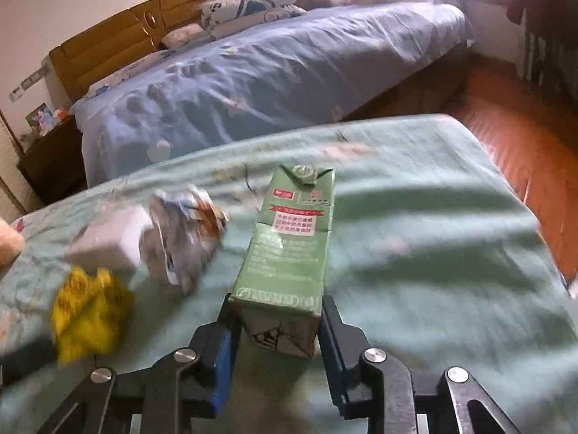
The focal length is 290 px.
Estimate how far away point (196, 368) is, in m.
0.07
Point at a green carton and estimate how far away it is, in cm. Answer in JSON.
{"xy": [279, 286], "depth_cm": 10.1}
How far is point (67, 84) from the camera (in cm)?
151.3
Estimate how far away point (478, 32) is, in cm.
139.3
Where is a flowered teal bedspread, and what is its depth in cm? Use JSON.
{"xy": [443, 267], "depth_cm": 13.0}
